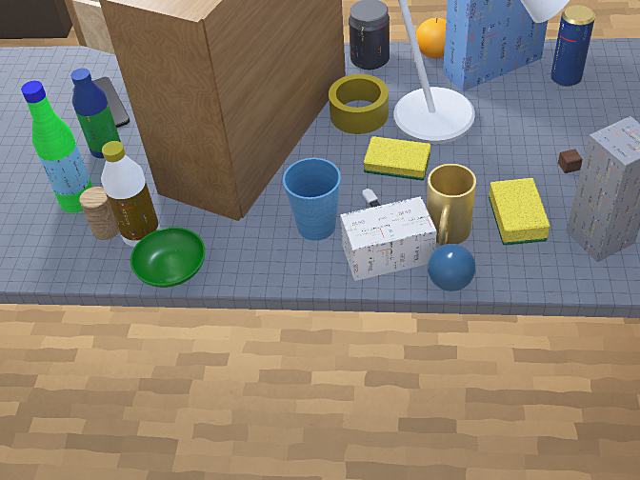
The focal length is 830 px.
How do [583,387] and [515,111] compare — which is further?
[583,387]

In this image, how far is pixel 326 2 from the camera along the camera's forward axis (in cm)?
133.7

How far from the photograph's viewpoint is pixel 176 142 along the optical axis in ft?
3.997

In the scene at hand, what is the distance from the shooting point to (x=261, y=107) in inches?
48.77

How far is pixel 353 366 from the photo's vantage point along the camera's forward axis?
1.985 metres

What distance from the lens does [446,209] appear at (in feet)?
3.810

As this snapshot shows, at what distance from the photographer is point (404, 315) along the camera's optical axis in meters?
2.072

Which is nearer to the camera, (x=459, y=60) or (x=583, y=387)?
(x=459, y=60)

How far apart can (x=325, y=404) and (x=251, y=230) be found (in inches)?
30.05

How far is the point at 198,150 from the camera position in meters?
1.207

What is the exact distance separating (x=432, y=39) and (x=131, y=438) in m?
1.109

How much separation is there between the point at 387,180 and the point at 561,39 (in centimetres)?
38.4

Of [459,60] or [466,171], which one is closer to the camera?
[466,171]

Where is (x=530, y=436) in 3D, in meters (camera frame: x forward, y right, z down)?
(1.838, 0.463, 0.433)

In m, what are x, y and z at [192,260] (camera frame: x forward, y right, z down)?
(1.240, -0.191, 0.031)

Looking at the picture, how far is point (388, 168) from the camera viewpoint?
132.3 centimetres

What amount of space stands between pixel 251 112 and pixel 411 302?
36.0cm
